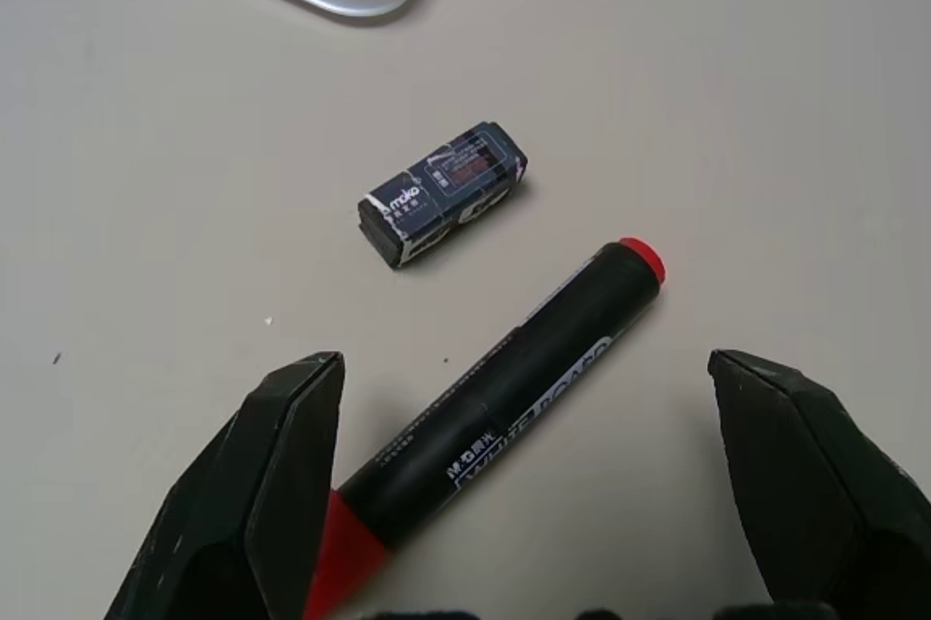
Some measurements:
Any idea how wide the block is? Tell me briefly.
I'd estimate 0.7 inches.
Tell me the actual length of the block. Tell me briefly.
Probably 1.8 inches.
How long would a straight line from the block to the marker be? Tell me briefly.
Approximately 1.9 inches.
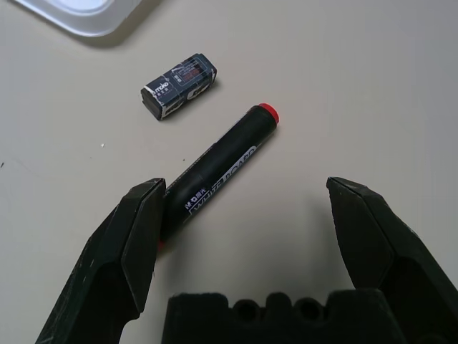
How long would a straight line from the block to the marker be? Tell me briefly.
Approximately 1.9 inches.
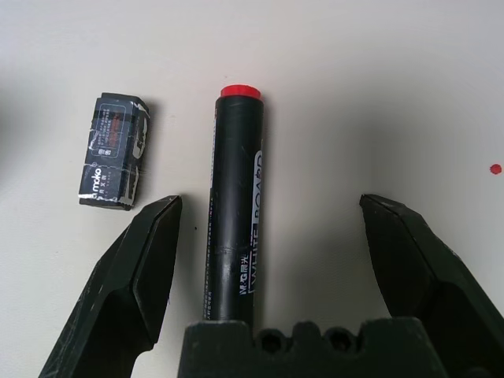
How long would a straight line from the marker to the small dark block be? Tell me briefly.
Approximately 1.9 inches.
